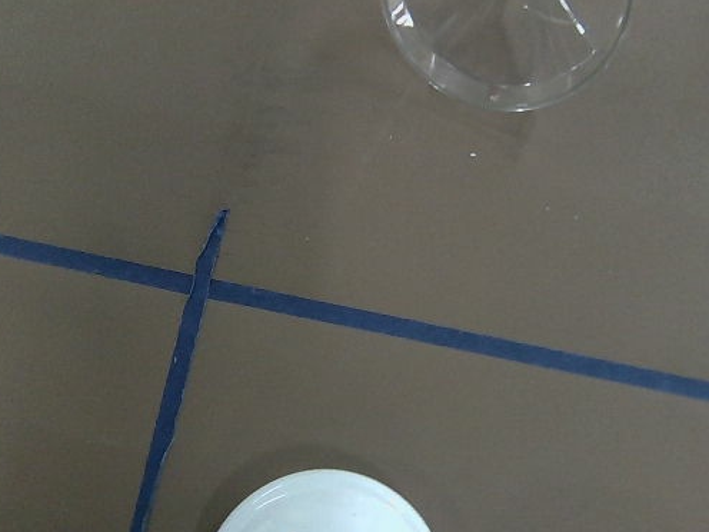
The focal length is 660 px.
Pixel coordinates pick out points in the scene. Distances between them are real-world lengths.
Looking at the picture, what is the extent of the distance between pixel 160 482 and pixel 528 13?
0.296m

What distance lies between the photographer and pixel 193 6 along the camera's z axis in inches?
13.71

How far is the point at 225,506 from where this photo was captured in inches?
11.91

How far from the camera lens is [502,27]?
1.144ft

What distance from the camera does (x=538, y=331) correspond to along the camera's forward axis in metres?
0.319

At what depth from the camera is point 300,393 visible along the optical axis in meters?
0.313

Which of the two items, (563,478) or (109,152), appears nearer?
(563,478)

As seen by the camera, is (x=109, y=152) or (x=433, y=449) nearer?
(x=433, y=449)

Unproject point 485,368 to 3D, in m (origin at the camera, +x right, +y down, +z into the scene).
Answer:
(0.063, 0.049, 0.316)

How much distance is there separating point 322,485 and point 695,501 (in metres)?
0.178

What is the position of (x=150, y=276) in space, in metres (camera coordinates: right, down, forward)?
(-0.096, 0.005, 0.321)

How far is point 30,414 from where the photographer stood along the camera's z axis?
1.015 ft

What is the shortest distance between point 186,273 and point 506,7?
21.4 centimetres

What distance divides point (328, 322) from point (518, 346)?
3.65 inches

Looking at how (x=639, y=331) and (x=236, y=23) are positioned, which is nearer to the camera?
(x=639, y=331)

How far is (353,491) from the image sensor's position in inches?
11.50

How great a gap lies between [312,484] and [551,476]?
113 millimetres

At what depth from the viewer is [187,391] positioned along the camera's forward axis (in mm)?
312

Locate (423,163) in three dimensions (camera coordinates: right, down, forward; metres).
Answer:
(0.035, -0.051, 0.334)

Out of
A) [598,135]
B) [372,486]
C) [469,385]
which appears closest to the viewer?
[372,486]

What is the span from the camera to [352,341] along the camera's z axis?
12.49 inches

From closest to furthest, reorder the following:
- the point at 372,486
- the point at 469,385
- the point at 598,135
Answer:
the point at 372,486, the point at 469,385, the point at 598,135

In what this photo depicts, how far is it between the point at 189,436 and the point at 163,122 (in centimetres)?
15.3
